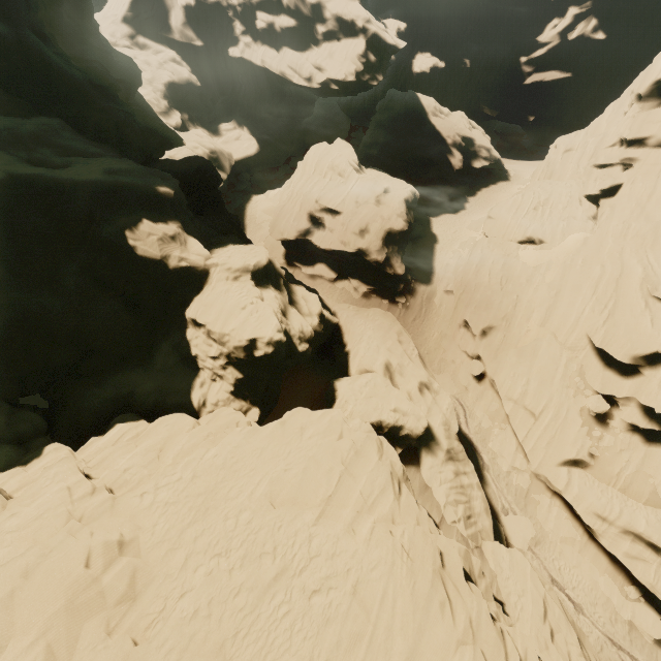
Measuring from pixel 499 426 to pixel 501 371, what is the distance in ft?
15.5

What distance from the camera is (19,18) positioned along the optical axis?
69.6ft

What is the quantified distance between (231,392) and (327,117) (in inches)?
2291

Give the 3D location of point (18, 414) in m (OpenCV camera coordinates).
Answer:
(-15.11, 4.07, 15.98)

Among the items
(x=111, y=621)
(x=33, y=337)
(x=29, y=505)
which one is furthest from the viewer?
(x=33, y=337)

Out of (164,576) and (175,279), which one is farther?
(175,279)

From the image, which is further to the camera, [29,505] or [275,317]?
[275,317]

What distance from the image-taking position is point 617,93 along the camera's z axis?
59625 mm

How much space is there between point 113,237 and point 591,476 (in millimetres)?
35446

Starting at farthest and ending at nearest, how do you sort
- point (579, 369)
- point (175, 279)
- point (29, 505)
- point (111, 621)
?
point (579, 369)
point (175, 279)
point (29, 505)
point (111, 621)

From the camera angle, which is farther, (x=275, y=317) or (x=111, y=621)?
(x=275, y=317)

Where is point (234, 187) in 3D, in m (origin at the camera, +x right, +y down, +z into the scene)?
(-13.27, -19.87, 45.91)

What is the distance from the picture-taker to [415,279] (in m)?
37.4

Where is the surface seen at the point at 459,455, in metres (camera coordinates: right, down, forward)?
(9.07, 8.85, 23.31)

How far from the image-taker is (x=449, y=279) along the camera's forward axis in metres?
37.2

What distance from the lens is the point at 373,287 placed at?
116 feet

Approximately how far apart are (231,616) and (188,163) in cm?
3138

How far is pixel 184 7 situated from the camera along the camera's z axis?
44.6 meters

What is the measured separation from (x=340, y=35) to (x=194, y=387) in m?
47.6

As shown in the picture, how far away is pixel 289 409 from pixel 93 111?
27.6 meters

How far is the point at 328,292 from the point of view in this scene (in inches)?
1382

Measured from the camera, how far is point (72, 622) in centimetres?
998

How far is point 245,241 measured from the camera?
30109 millimetres
